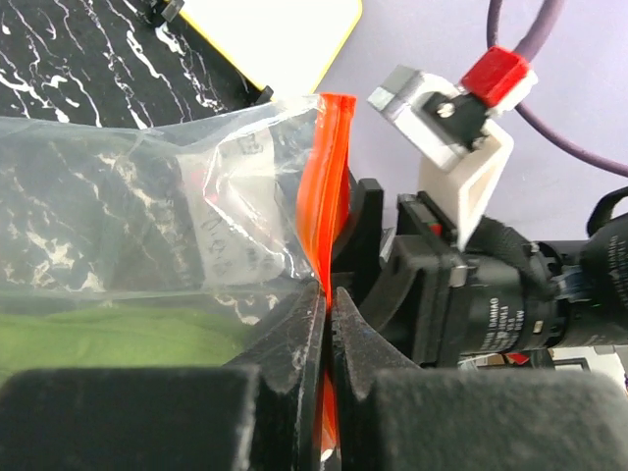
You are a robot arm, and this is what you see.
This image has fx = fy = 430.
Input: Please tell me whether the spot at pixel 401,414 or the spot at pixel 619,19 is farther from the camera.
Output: spot at pixel 619,19
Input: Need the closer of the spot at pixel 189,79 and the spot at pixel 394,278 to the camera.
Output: spot at pixel 394,278
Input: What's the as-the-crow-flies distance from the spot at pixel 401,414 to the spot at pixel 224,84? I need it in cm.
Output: 57.0
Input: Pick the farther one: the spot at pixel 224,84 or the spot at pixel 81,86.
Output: spot at pixel 224,84
